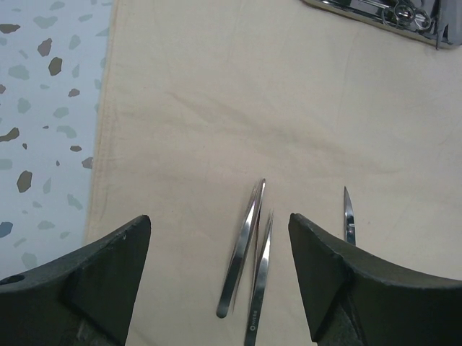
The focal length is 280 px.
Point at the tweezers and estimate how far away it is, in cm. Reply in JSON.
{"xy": [253, 213], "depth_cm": 27.8}
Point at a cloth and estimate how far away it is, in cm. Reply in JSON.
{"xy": [228, 94], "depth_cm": 29.8}
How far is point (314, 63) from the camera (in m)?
0.320
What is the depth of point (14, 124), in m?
0.266
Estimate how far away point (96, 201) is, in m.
0.262
